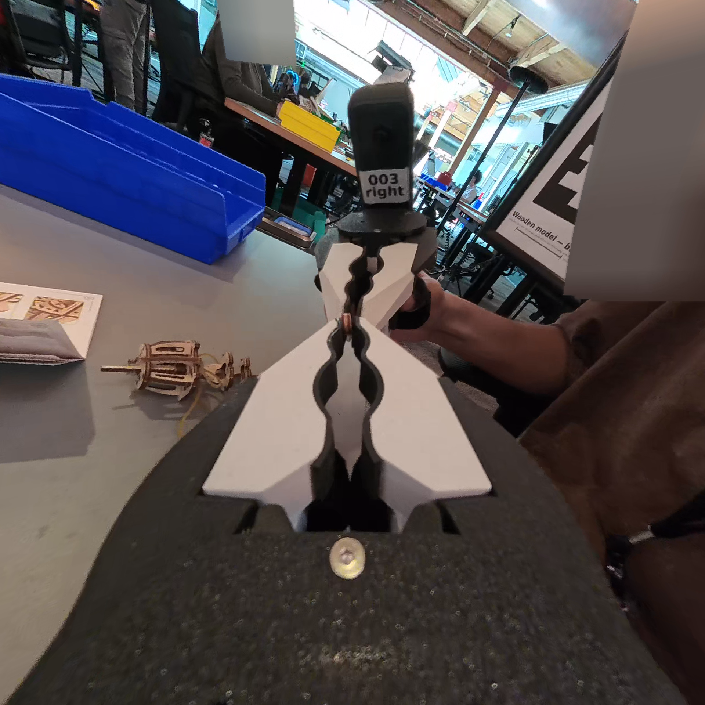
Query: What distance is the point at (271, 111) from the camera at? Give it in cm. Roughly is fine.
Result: 154 centimetres, roughly.
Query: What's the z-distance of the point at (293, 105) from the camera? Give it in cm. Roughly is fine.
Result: Roughly 137 centimetres from the viewpoint.
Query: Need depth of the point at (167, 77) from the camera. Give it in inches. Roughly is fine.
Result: It's 59 inches away.
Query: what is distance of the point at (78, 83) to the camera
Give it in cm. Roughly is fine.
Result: Its depth is about 135 centimetres.
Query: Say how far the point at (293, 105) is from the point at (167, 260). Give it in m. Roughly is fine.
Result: Somewhere around 1.43 metres.
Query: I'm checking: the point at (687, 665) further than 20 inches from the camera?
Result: no
